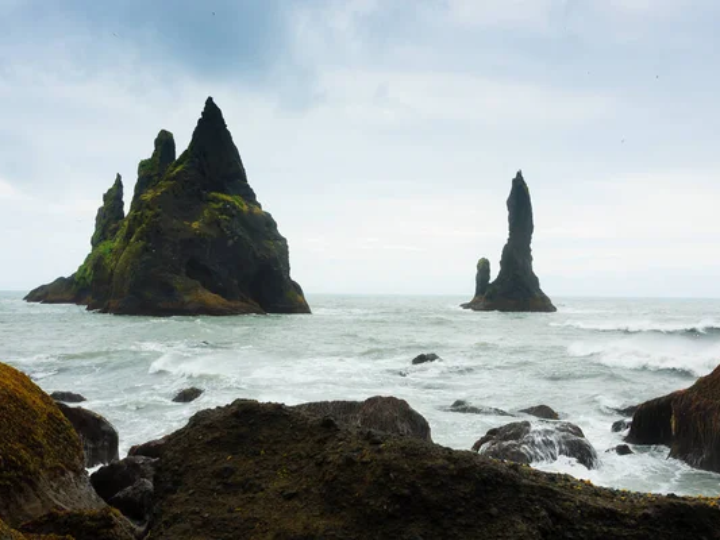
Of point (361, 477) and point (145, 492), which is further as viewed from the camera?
point (145, 492)

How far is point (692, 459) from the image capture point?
33.4ft

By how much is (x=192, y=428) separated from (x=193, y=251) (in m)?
63.5

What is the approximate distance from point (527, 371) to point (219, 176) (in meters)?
64.5

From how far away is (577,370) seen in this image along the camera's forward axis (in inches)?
924

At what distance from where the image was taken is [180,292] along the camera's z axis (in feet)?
201

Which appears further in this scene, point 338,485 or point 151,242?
point 151,242

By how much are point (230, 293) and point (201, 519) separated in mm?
64477

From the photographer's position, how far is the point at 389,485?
11.6 ft

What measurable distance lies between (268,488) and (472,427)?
32.8 feet

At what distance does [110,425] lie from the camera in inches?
349

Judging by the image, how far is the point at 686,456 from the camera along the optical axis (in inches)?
406

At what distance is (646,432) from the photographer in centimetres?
1191

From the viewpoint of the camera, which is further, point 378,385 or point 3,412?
point 378,385

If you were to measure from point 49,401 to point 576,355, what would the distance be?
28156mm

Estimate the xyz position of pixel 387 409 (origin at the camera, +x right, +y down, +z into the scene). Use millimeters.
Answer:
(472, 2446, 9655)

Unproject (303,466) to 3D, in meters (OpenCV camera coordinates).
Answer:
(-0.42, 1.44, 4.04)

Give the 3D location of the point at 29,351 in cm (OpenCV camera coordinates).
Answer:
(-1574, 389, 2631)

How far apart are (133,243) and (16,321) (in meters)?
19.9

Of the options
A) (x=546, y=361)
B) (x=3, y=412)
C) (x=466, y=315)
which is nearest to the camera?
(x=3, y=412)

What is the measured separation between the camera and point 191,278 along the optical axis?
64.9 metres

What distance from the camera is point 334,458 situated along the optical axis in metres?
3.92

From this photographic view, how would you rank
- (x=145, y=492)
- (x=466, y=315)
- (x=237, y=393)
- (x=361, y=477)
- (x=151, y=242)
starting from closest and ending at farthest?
1. (x=361, y=477)
2. (x=145, y=492)
3. (x=237, y=393)
4. (x=151, y=242)
5. (x=466, y=315)
